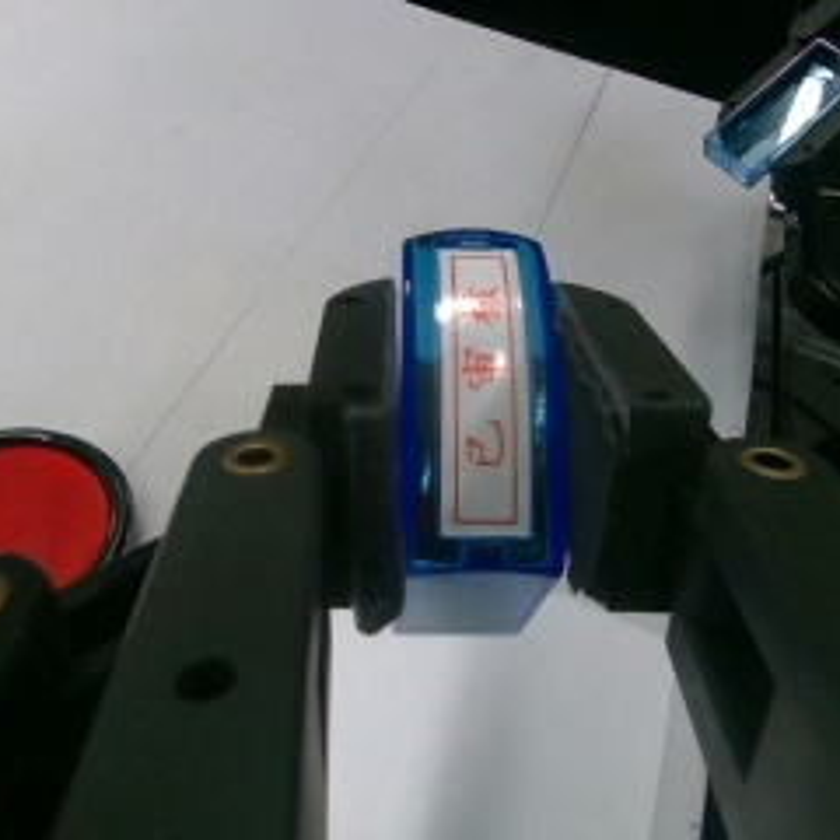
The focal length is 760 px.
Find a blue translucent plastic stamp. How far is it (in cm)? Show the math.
Location: (761, 131)
Endpoints: (763, 86), (806, 132)
Apparent span = √((806 - 763)² + (132 - 86)²) = 63 px
Real span ≈ 2.1 cm
Distance from the camera = focal length × real span / apparent span = 760 × 2.1 / 63 = 25.3 cm
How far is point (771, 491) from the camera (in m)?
0.075
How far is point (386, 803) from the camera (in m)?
0.201
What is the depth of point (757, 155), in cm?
25.1
